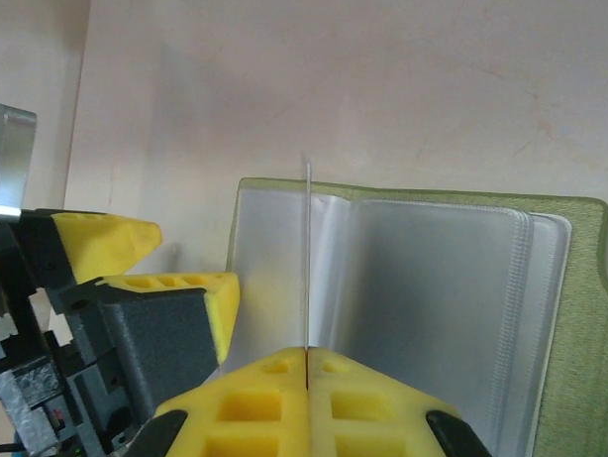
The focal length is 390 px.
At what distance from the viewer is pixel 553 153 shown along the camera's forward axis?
0.110 meters

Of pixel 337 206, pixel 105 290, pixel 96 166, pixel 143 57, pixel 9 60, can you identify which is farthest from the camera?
pixel 9 60

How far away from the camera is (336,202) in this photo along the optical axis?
16.8cm

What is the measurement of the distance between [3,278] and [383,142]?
17.3 cm

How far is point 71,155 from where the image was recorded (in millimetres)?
538

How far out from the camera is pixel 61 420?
14.1cm

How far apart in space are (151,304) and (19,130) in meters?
0.081

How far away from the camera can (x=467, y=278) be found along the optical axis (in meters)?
0.124

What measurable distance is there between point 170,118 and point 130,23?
7.23 inches

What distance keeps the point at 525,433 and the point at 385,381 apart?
0.063 m

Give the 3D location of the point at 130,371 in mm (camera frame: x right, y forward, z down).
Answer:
(-62, 136, 50)

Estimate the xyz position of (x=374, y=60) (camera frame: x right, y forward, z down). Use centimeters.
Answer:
(2.9, 16.1, -6.9)

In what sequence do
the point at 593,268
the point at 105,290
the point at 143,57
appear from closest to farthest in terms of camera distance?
the point at 593,268
the point at 105,290
the point at 143,57

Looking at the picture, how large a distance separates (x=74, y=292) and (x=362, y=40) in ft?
0.499

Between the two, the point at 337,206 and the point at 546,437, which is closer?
the point at 546,437

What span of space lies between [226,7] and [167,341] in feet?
0.724

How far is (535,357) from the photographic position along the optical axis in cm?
10.8

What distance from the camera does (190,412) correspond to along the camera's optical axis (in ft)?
0.209

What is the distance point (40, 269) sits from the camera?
0.708ft

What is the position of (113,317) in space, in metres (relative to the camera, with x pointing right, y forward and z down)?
(-0.064, 0.129, 0.030)

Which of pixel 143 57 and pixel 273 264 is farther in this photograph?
pixel 143 57

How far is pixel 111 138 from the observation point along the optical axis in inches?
16.31

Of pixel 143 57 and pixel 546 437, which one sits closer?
pixel 546 437
